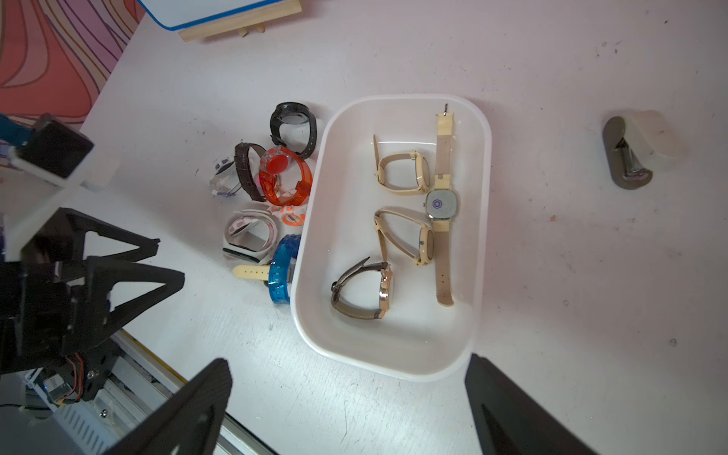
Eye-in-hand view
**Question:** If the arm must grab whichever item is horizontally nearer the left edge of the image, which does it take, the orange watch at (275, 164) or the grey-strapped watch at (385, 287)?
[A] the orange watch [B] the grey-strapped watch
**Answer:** A

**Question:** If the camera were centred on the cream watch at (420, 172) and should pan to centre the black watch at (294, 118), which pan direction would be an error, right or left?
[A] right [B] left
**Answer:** A

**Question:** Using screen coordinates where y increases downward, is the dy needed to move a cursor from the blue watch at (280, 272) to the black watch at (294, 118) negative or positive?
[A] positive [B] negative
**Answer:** B

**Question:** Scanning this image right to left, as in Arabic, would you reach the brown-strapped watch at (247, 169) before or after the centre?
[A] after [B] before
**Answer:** A

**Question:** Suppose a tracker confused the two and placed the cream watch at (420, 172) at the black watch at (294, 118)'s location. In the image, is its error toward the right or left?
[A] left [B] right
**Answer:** A

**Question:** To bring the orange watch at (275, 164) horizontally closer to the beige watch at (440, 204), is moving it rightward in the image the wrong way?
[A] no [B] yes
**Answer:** A

